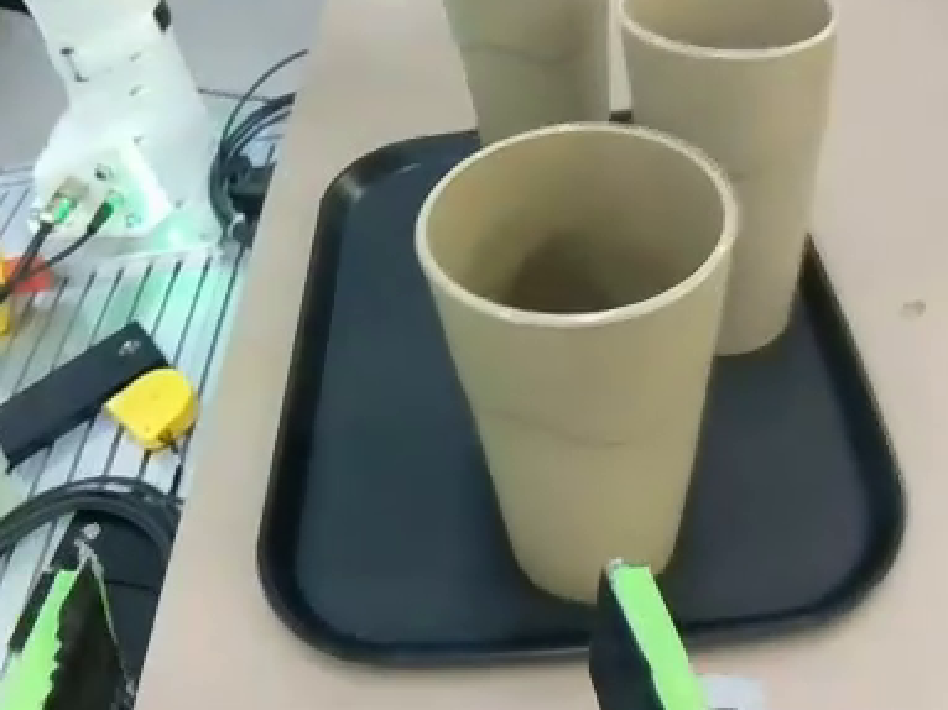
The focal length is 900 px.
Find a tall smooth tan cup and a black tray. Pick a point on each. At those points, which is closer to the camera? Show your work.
Tall smooth tan cup: at (575, 243), depth ~ 28.8 cm
Black tray: at (389, 570), depth ~ 35.1 cm
Depths: 28.8 < 35.1
Answer: tall smooth tan cup
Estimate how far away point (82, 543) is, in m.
0.572
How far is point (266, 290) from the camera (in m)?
0.500
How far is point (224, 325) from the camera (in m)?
0.723
